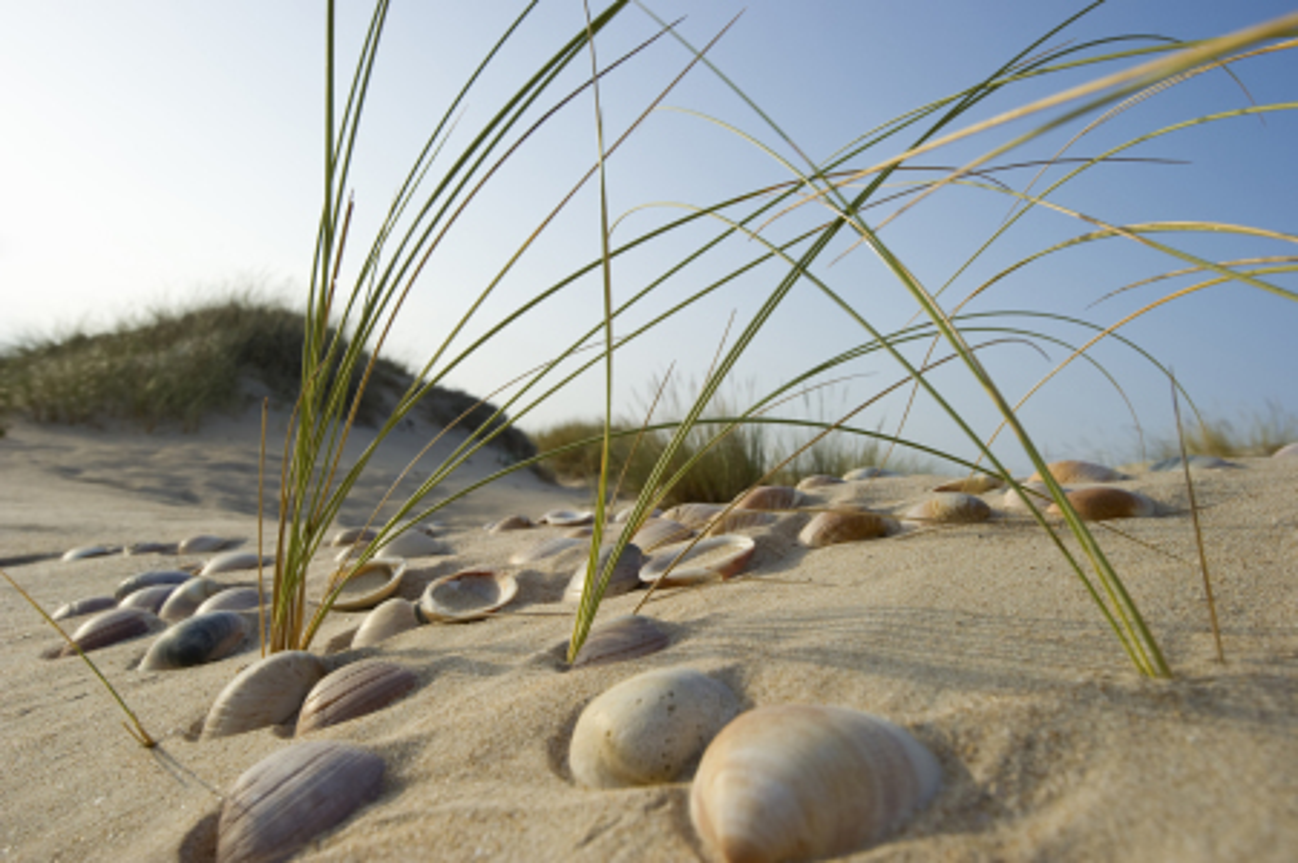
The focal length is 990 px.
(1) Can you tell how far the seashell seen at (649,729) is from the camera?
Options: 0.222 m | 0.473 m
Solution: 0.222 m
